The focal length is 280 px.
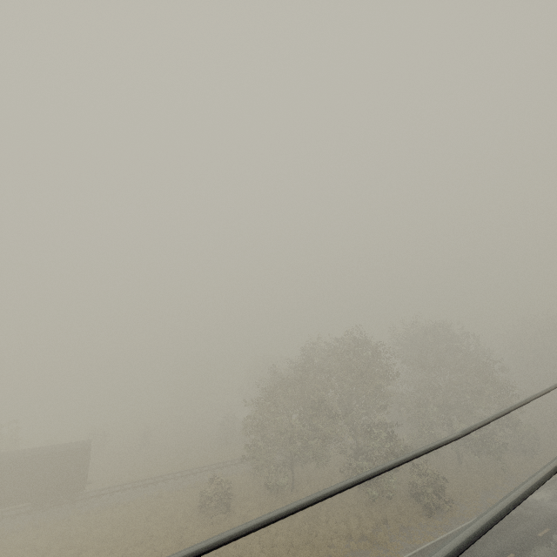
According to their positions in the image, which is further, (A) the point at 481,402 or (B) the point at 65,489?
(A) the point at 481,402

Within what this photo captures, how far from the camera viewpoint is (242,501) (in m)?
25.7

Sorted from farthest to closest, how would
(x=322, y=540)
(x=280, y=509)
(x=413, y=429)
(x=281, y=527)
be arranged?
(x=413, y=429)
(x=281, y=527)
(x=322, y=540)
(x=280, y=509)

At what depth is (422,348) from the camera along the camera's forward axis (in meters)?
33.7

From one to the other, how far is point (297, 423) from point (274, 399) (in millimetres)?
3254

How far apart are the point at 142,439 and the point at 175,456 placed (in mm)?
7832

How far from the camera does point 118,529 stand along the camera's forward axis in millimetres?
22344

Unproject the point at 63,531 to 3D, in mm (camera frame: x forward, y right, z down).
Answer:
(21797, -16859, 19787)

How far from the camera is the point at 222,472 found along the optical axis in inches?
1294

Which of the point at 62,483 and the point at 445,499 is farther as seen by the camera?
the point at 62,483

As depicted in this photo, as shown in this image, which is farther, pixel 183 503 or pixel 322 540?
pixel 183 503

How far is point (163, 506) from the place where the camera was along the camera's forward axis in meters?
25.7

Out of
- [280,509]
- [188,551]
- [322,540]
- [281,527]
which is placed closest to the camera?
[188,551]

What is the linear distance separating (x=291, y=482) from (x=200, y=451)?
812 inches

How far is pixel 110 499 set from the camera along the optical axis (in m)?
27.2

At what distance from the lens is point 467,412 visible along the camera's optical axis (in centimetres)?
3055

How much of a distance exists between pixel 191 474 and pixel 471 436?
3070 centimetres

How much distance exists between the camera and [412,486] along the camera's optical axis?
2475 cm
